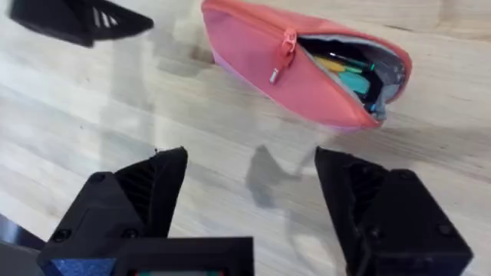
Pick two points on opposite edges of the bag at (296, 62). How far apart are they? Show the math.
Real span: about 21.9 cm
Endpoints: (207, 31), (396, 97)
Apparent span = sqrt((396 - 207)^2 + (97 - 31)^2) = 200 px
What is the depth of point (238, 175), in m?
0.37
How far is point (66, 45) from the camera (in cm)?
47.5
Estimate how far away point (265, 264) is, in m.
0.35
